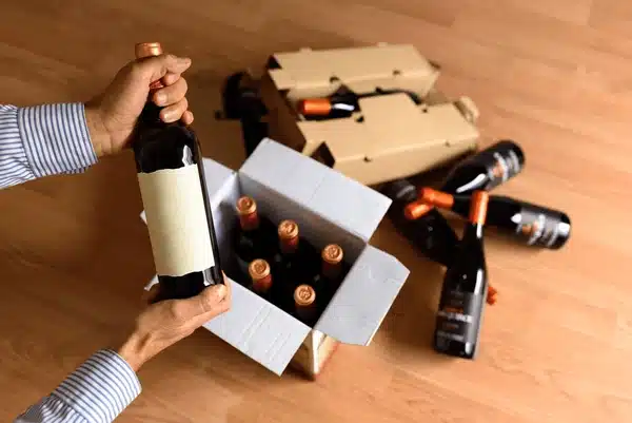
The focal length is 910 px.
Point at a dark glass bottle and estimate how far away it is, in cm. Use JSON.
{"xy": [174, 199], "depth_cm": 113.3}
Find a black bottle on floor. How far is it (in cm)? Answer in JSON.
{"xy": [465, 290], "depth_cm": 146.7}
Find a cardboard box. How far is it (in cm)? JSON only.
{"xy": [320, 226], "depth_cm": 138.0}
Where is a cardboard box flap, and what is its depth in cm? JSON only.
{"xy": [390, 129], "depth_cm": 158.9}
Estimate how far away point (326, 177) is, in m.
1.377
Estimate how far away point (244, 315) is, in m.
1.277
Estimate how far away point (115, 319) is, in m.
1.529
